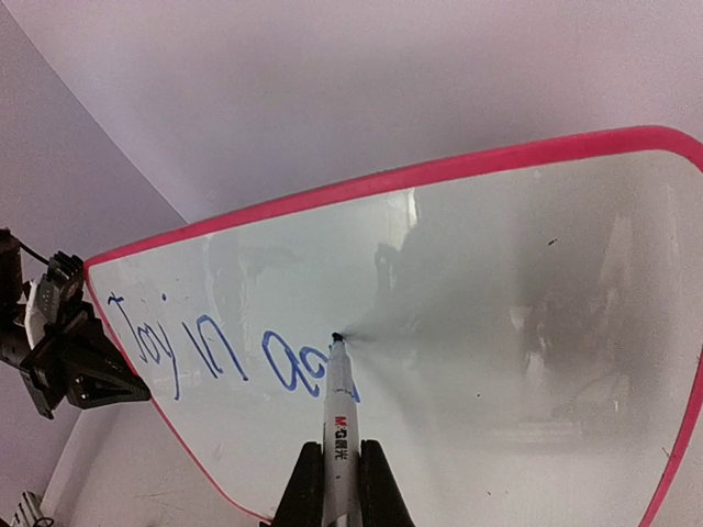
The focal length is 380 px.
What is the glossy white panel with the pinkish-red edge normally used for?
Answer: It is normally used for writing or drawing things that can be wiped off.
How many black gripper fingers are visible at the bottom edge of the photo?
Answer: Two.
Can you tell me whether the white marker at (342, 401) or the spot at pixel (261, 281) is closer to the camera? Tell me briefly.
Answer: The white marker at (342, 401), I think.
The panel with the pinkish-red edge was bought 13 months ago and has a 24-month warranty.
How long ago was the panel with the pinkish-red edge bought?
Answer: It was bought 13 months ago.
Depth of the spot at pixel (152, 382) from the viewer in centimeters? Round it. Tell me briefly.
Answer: That's 26 cm.
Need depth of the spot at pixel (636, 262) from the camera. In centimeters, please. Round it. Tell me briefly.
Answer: Maybe 8 cm.
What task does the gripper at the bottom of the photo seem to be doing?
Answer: It seems to be writing words on a whiteboard with a marker.
